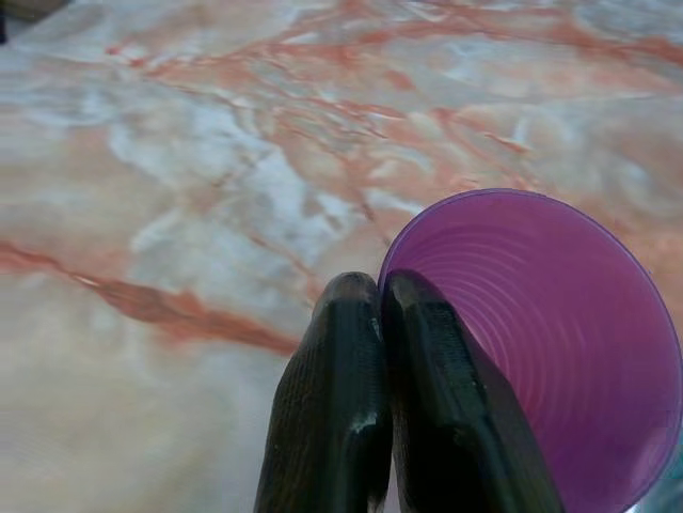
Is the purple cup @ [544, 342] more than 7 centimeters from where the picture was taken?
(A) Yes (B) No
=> (A) Yes
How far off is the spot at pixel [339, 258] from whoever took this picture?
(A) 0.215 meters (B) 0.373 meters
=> (A) 0.215 meters
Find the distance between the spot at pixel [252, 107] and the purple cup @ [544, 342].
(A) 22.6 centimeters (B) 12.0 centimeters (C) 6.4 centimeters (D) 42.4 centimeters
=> (A) 22.6 centimeters
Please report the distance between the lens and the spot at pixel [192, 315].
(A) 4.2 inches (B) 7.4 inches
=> (B) 7.4 inches
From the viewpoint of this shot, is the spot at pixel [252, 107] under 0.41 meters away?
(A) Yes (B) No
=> (A) Yes
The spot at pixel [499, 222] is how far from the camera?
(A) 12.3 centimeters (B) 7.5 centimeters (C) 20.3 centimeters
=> (A) 12.3 centimeters
